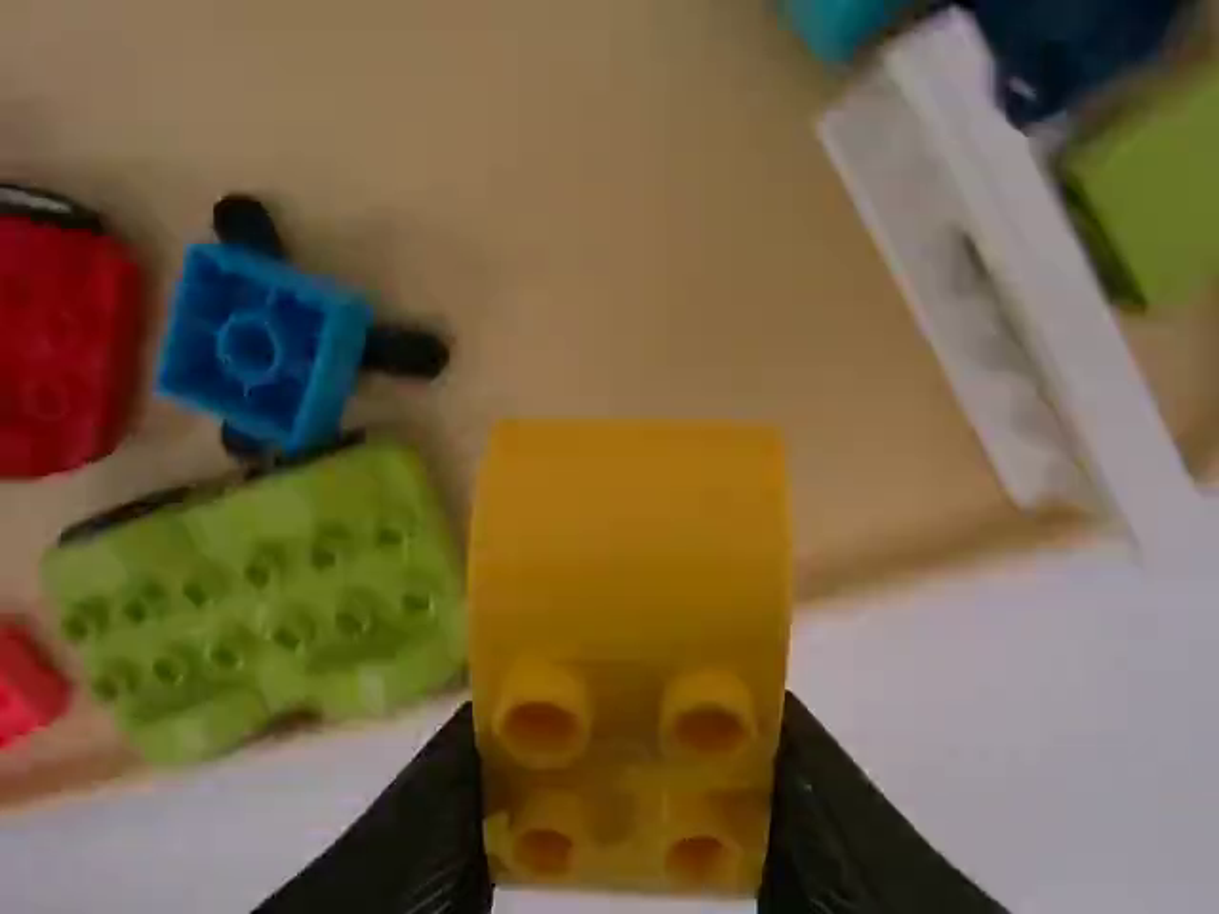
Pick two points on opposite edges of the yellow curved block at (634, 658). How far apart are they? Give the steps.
True size ≈ 3.1 cm
Opposite edges: (471, 658), (785, 658)
Apparent size = 785 - 471 = 314 px
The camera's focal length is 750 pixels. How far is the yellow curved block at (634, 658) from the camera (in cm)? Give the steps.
Distance from the camera = focal length · true size / apparent size = 750 · 3.1 / 314 = 7.4 cm
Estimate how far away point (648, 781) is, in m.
0.077
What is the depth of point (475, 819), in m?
0.075
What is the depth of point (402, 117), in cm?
16.7
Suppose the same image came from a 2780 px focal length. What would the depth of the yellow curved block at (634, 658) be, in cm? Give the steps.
Distance from the camera = focal length · true size / apparent size = 2780 · 3.1 / 314 = 27.4 cm
